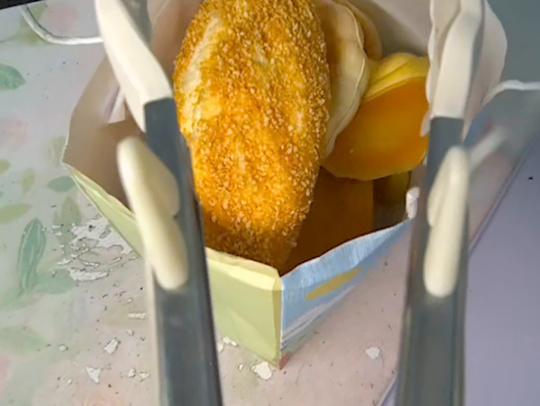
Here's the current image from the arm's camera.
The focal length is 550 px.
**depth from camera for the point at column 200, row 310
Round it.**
Estimated at 0.08 metres.

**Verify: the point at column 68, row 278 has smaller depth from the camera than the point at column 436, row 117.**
No

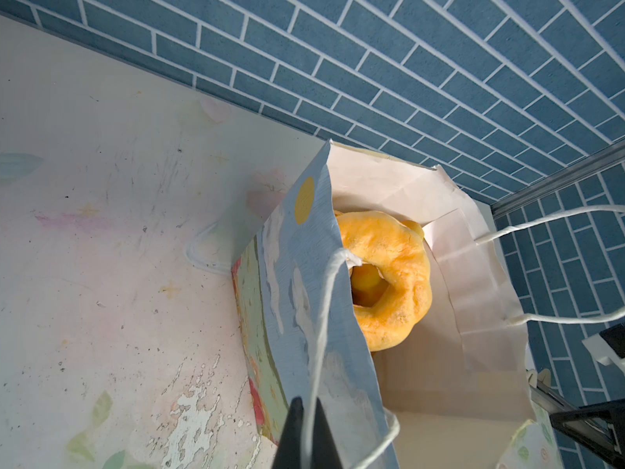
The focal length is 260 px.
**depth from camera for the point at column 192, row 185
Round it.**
Estimated at 0.40 metres.

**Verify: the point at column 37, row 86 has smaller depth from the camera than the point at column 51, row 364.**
No

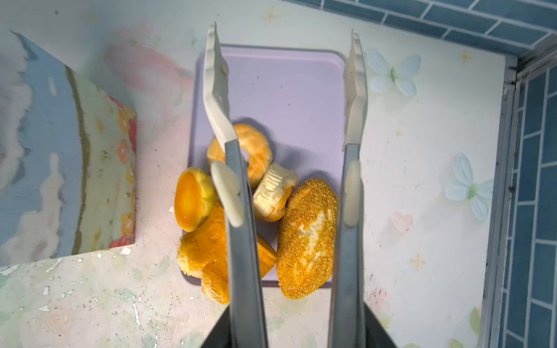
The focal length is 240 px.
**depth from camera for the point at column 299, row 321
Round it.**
Estimated at 0.39 metres.

